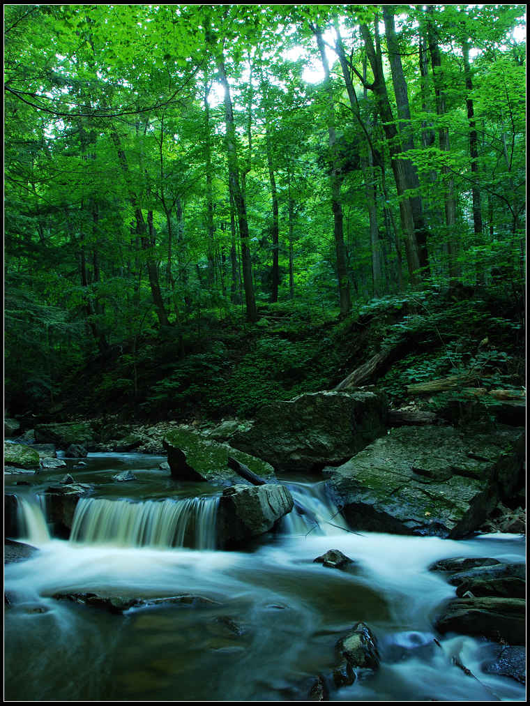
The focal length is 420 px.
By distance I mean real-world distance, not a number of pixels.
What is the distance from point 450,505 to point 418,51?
1215cm

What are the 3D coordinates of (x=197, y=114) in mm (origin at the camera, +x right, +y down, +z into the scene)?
(-2071, -7254, 12930)

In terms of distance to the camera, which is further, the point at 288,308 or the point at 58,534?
the point at 288,308

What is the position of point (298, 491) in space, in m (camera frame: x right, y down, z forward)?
(0.53, 2.17, 6.67)

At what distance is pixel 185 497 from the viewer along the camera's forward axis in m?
6.27

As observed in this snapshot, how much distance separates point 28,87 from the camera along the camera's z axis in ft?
24.0

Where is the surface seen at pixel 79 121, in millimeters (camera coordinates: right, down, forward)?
(-6130, -7654, 14055)

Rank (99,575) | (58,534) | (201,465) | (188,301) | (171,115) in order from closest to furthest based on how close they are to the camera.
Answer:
(99,575)
(58,534)
(201,465)
(171,115)
(188,301)

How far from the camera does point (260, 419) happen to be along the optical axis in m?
8.34

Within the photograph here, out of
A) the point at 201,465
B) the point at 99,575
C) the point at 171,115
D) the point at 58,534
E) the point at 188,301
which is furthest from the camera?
the point at 188,301

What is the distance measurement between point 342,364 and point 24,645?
347 inches

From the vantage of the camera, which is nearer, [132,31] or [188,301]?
[132,31]

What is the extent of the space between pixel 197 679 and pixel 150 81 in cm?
1290

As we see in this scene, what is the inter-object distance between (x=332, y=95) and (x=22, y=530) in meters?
13.1

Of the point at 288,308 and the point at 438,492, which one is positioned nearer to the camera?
the point at 438,492

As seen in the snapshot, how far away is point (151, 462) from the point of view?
9.57 meters

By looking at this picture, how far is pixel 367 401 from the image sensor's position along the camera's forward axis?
25.3 ft

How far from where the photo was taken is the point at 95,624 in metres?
3.77

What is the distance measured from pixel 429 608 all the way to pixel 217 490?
11.8 feet

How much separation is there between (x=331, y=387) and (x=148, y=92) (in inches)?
370

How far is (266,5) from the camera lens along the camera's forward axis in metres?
4.94

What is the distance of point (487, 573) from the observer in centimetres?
404

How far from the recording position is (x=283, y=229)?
63.8 ft
